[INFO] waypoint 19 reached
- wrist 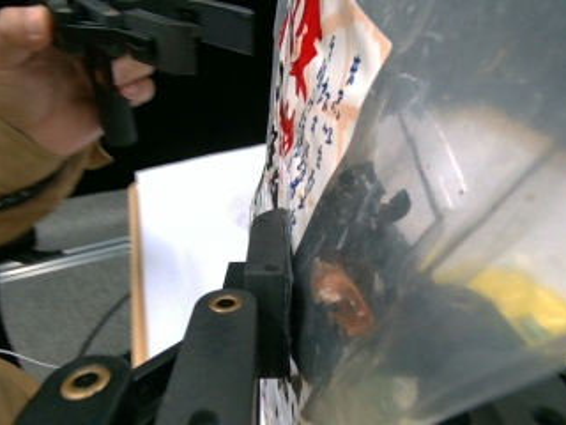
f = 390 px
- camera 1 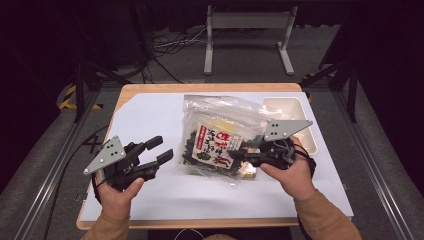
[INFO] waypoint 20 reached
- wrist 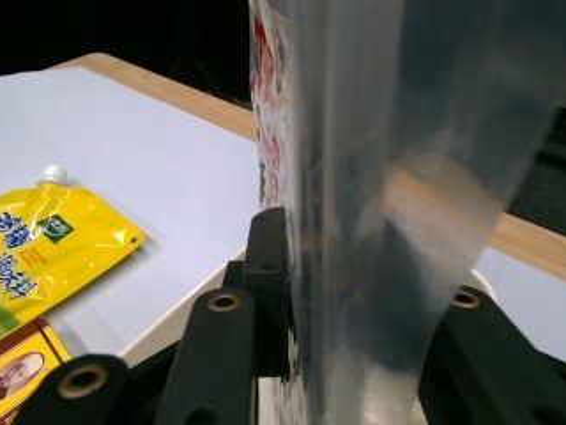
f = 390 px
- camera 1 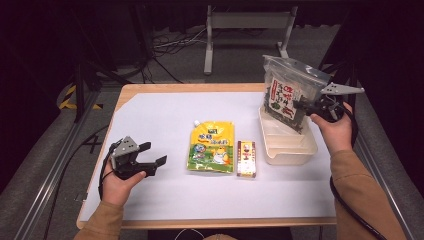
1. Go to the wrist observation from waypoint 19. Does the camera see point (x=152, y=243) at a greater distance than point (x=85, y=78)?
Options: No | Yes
Yes
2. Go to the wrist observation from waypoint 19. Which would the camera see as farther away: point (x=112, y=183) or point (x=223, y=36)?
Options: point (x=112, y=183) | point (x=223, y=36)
point (x=112, y=183)
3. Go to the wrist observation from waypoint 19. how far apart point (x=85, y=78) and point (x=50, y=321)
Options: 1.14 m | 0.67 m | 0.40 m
1.14 m
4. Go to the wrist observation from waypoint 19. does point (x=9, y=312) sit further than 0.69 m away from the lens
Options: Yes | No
Yes
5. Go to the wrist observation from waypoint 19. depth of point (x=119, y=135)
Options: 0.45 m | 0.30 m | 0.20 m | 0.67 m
0.30 m
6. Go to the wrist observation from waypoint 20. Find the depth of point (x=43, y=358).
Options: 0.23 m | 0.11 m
0.23 m
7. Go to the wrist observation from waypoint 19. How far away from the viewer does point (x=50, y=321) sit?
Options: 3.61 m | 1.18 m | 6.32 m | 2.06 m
1.18 m
